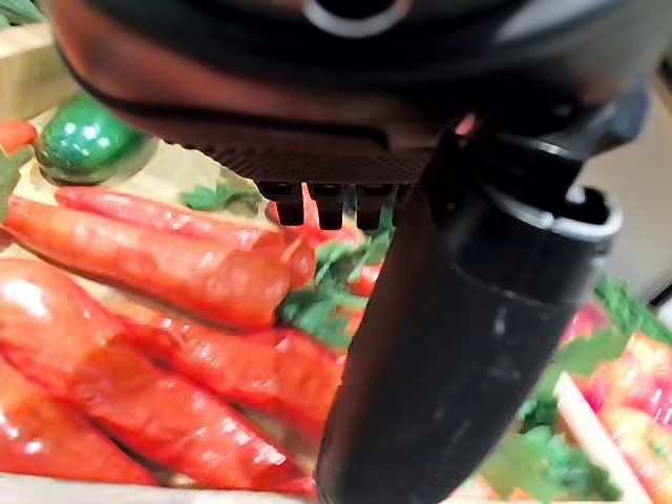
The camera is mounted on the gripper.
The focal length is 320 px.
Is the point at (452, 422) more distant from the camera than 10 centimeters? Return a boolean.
False

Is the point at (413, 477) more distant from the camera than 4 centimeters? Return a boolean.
True

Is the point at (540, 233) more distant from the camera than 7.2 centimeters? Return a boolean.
False

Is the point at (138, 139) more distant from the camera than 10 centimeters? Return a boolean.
True

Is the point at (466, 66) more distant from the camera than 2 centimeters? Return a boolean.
True

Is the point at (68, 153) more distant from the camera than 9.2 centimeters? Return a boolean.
True

